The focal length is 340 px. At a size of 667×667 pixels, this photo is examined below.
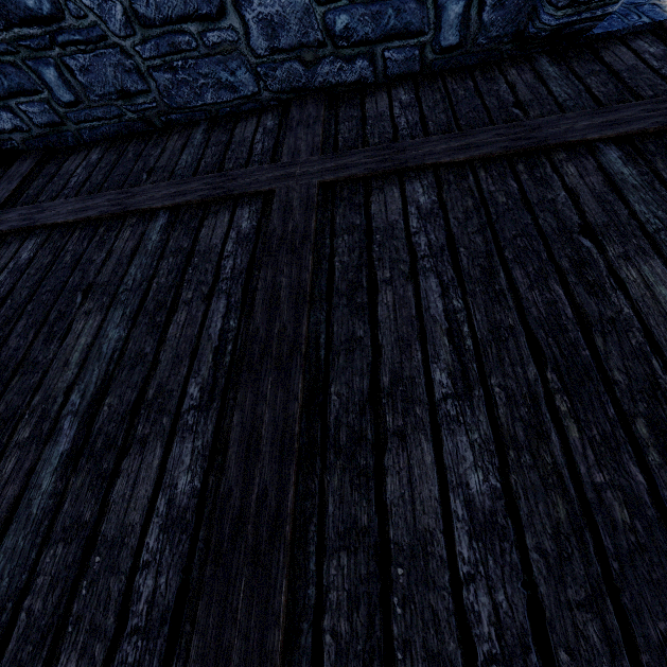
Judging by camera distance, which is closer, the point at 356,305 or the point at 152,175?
the point at 356,305

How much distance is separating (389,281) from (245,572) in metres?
1.42

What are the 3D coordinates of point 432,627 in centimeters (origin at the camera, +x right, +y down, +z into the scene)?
(31, 92, 106)

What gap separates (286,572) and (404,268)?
1.47 m

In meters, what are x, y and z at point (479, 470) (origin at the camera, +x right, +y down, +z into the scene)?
(0.55, 0.51, 1.27)

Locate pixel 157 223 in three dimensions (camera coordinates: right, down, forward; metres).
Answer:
(-1.31, -0.82, 2.52)

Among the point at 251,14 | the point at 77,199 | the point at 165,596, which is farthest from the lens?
the point at 77,199

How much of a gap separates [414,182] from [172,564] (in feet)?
7.79

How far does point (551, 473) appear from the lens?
122 cm

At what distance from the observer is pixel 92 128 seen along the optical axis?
136 inches

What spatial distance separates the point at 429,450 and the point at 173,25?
3.68m

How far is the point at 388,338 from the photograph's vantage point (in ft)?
5.37

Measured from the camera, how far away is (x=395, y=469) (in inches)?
52.2

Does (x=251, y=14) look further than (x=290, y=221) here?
Yes

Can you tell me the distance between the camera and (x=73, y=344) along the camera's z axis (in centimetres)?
201

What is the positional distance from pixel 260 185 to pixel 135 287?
1125mm

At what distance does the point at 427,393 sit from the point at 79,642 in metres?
1.58

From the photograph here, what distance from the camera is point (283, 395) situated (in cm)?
155

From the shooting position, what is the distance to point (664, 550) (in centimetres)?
106

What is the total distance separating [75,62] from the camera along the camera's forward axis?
297cm

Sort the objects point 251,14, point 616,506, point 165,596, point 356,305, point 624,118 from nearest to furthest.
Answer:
point 616,506
point 165,596
point 356,305
point 624,118
point 251,14

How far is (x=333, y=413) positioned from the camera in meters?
1.49

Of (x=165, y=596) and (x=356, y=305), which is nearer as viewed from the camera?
(x=165, y=596)
